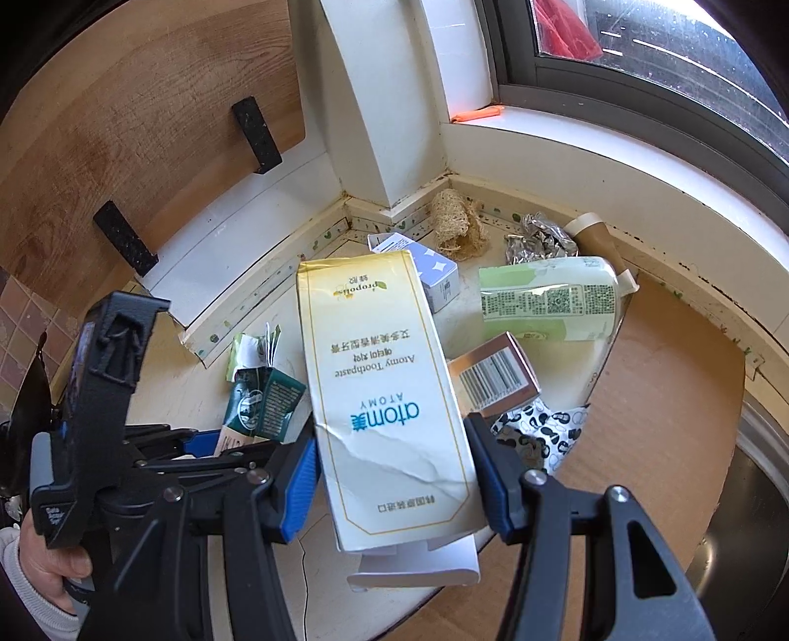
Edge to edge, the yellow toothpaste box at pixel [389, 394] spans 4.9 cm.
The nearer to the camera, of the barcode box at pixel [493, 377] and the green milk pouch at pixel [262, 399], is the barcode box.
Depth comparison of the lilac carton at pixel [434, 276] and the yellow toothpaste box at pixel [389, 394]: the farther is the lilac carton.
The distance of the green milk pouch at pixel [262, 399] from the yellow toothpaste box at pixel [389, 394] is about 14.6 cm.
